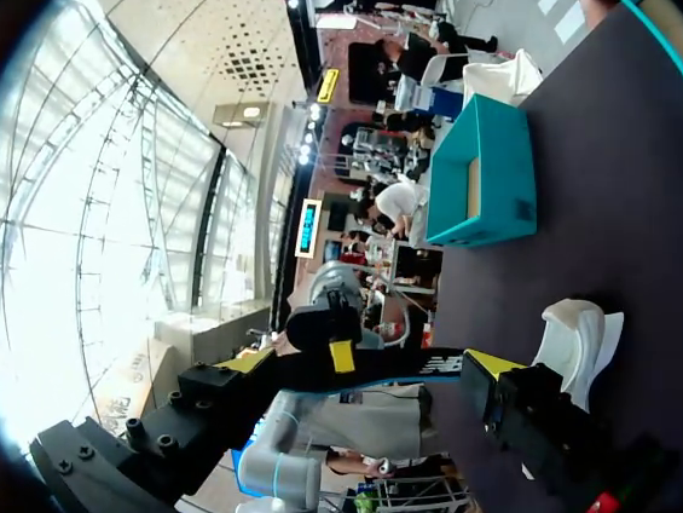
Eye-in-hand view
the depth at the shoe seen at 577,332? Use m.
approx. 0.18 m
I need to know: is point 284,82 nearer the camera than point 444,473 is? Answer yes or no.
no
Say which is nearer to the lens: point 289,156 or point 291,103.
point 291,103
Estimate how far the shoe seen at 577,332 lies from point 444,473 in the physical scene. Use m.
approx. 2.46 m
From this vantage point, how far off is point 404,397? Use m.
approx. 0.97 m
